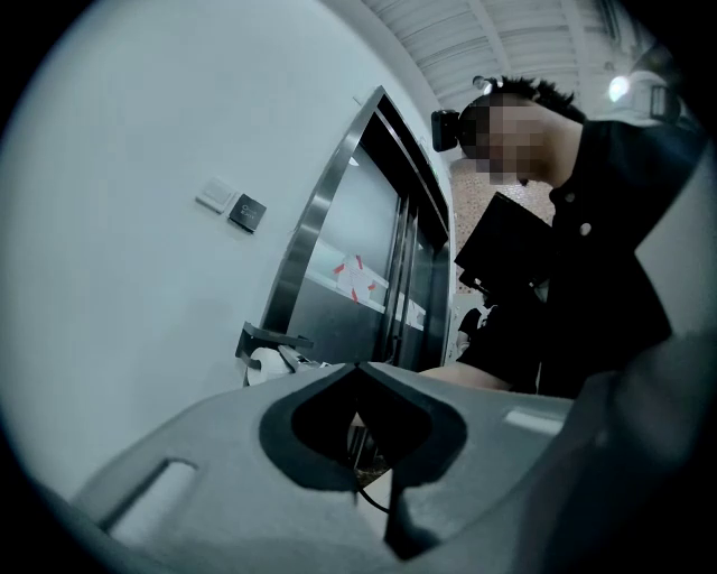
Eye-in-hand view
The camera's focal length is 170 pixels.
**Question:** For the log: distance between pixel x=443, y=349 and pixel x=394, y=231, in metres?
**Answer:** Estimated: 1.426m.

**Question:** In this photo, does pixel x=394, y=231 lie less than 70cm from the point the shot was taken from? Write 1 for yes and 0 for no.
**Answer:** 0

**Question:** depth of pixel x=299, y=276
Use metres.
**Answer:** Depth: 0.515m.

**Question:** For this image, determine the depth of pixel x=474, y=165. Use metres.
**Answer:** The camera is 3.176m from pixel x=474, y=165.

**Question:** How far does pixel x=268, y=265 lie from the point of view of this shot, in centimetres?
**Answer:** It's 48.1cm away.

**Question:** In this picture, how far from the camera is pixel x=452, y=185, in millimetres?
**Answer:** Around 3372mm.

